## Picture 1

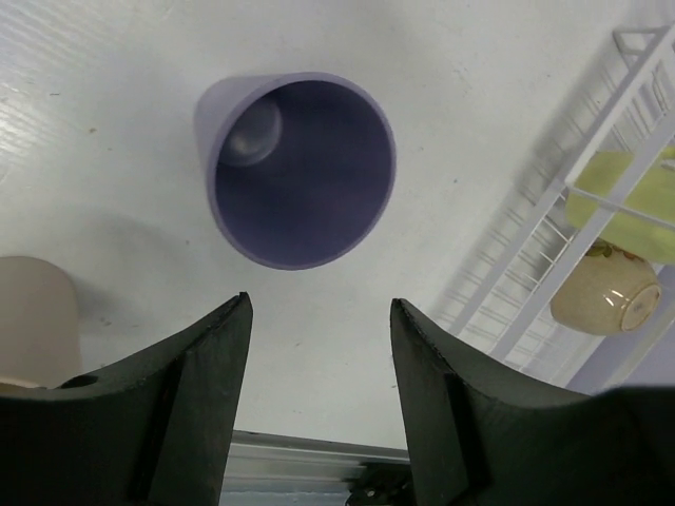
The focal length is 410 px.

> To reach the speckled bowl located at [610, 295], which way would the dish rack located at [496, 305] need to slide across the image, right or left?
Right
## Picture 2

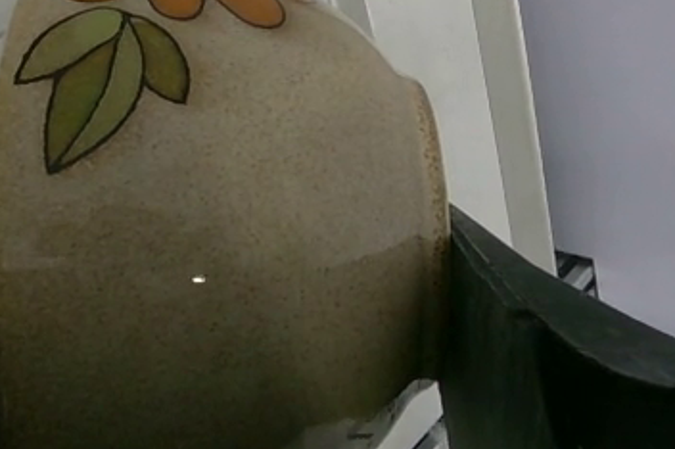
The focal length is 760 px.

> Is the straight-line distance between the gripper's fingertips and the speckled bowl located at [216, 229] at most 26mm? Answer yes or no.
No
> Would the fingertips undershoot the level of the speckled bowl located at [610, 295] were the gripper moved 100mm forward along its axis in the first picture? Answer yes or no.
Yes
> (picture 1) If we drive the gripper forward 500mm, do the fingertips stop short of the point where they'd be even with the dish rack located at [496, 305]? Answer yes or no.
No
